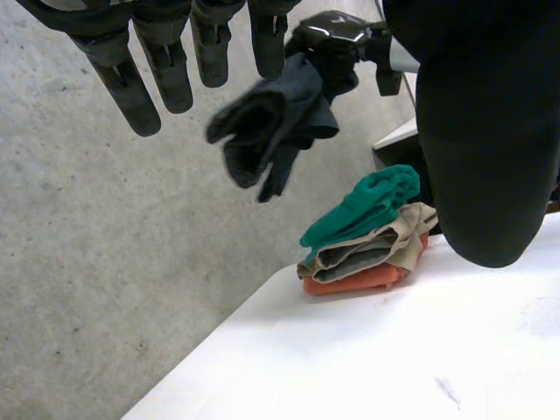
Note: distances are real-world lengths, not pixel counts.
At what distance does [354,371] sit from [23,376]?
470 mm

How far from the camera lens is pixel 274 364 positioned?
1.702 feet

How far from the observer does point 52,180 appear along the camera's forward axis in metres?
0.581

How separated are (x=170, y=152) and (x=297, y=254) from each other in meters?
0.483

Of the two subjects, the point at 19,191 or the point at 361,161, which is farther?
the point at 361,161

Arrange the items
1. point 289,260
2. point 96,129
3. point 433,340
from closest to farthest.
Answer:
point 433,340 → point 96,129 → point 289,260

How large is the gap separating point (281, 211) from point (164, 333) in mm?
500

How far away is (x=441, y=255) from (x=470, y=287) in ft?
0.428

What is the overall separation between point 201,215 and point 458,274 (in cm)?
54.6

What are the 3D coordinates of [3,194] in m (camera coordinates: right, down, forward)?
(-0.427, -0.028, 0.524)

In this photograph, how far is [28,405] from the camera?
489mm

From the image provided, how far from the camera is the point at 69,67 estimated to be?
650mm

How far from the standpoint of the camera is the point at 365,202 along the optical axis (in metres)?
0.541

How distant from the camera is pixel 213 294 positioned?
779 millimetres

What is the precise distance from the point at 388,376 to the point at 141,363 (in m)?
0.450

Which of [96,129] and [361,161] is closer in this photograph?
[96,129]

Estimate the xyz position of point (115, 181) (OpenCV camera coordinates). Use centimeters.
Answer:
(-32.3, -6.1, 66.6)

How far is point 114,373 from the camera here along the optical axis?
1.912ft

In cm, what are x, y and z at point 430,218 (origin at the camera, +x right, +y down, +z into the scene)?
(28.5, 1.0, 65.4)

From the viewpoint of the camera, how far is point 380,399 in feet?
1.202

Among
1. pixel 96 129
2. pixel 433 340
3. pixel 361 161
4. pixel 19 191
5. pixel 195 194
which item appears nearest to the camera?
pixel 433 340

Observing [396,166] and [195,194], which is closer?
[396,166]

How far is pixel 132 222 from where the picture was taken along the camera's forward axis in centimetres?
67.2
